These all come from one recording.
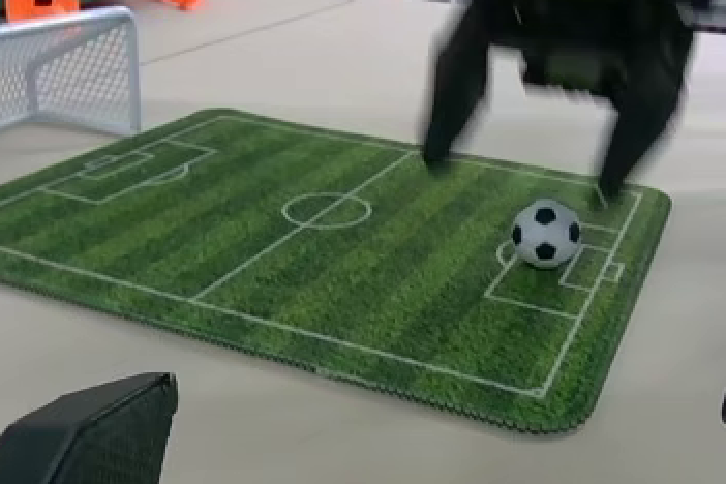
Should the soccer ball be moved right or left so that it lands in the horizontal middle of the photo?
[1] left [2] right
1
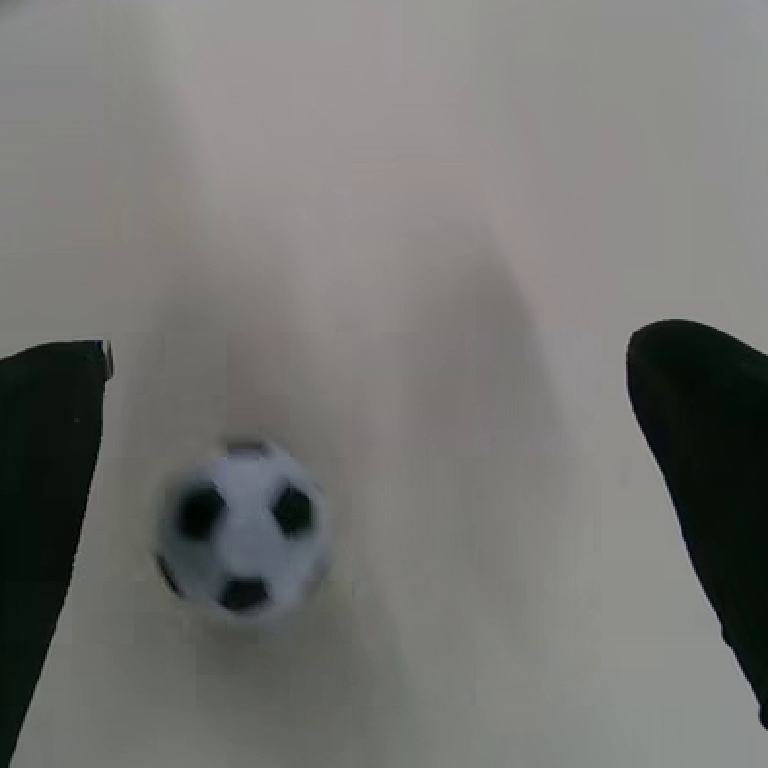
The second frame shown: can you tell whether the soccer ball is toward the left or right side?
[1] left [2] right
1
